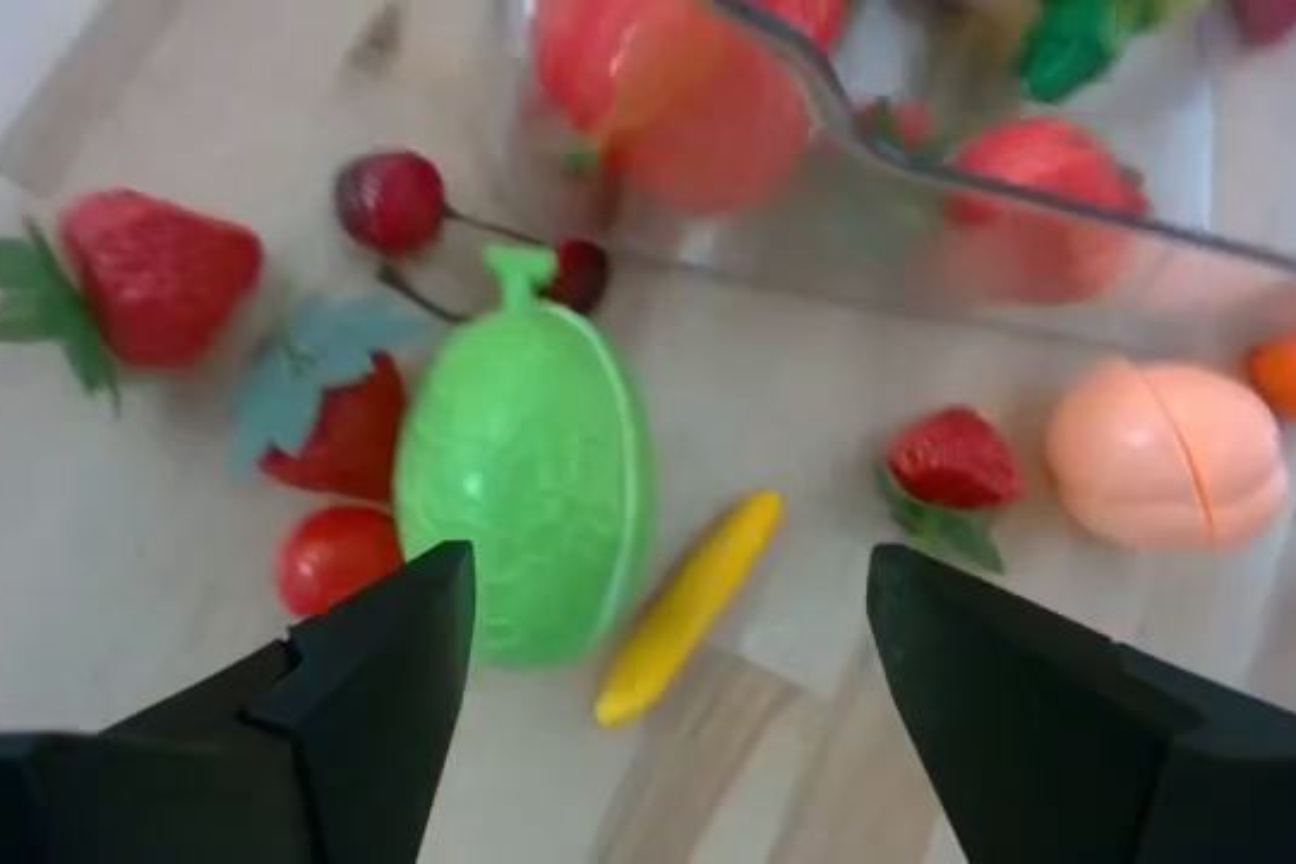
The span of the yellow banana located at x=687, y=598 from edge to edge is 14 mm.
Comparing how far the yellow banana located at x=687, y=598 and the small red fruit located at x=332, y=558 are from the camera, the nearer is the small red fruit.
A straight line from the small red fruit located at x=332, y=558 to the yellow banana located at x=687, y=598 would be 79 mm long.
The camera depth at the lime-green fruit located at x=526, y=469 is 136 mm.
Tip to tip, the yellow banana located at x=687, y=598 measures about 67 mm.
